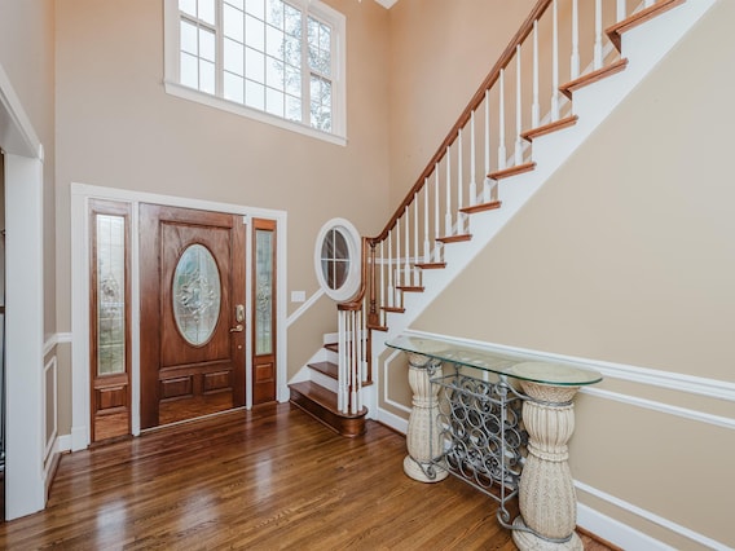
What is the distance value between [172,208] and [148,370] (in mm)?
1530

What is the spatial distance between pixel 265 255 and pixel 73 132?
6.19 feet

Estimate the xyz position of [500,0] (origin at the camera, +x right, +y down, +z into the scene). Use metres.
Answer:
(1.39, -2.87, 3.56)

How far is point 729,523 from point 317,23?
574 centimetres

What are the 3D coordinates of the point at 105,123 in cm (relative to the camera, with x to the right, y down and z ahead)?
(-226, -132, 312)

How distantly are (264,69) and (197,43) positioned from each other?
2.30 feet

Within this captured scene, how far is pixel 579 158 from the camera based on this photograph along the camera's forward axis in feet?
6.42

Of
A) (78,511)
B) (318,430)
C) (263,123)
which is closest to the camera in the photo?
(78,511)

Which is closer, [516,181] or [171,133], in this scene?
[516,181]

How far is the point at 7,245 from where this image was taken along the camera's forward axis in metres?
2.14

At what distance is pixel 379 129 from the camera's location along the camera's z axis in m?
4.96

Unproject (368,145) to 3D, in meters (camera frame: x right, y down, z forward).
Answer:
(0.02, -1.81, 4.83)

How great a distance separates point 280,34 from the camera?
13.7 ft

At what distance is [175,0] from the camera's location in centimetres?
340

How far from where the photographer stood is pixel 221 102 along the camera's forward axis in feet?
12.0

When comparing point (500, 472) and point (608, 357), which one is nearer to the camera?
point (608, 357)

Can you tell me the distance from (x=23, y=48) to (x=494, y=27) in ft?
12.7

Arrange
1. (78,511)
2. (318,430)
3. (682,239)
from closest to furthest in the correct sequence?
(682,239) → (78,511) → (318,430)

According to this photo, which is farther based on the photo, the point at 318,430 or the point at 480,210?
the point at 318,430

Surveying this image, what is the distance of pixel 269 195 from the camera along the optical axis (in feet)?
13.1

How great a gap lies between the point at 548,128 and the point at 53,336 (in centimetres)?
385

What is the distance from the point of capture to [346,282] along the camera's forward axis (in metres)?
4.63

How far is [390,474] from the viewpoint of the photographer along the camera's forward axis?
2.55m
